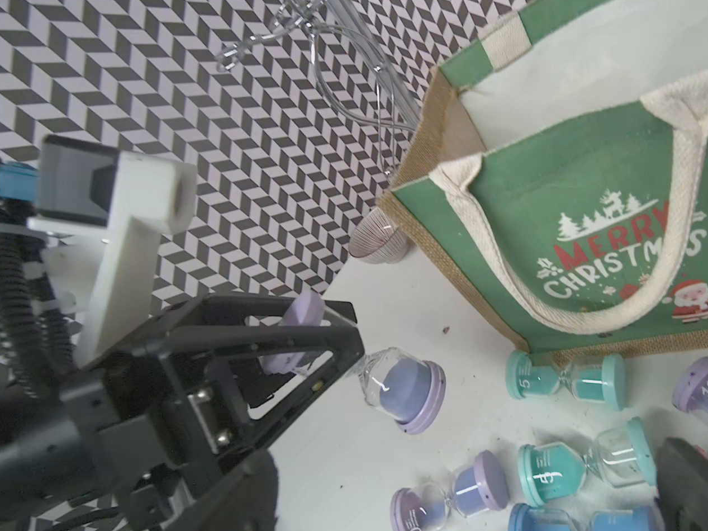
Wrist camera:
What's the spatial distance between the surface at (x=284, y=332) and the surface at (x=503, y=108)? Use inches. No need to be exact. Somewhere around 11 inches.
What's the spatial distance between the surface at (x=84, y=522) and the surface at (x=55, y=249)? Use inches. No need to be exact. Somewhere around 6 inches.
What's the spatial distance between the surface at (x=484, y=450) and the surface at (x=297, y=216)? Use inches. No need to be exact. Somewhere around 21 inches.
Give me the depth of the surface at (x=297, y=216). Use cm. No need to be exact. Roughly 75 centimeters from the viewpoint.
